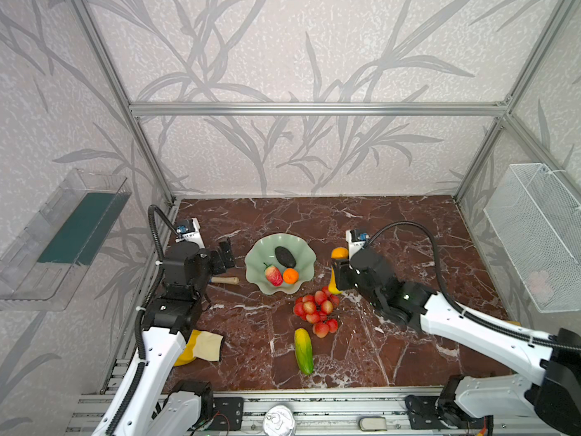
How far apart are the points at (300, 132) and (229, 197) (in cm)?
40.9
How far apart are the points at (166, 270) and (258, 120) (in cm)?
64.7
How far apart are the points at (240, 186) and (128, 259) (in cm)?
48.2
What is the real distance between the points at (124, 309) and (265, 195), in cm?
64.8
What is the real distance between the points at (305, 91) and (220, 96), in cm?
26.5
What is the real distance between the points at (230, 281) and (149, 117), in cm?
60.0
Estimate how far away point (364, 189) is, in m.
1.257
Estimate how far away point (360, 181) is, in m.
1.231
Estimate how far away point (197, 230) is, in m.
0.670
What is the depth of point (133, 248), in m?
1.036
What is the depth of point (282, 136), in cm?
107.0
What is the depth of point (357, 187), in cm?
125.2
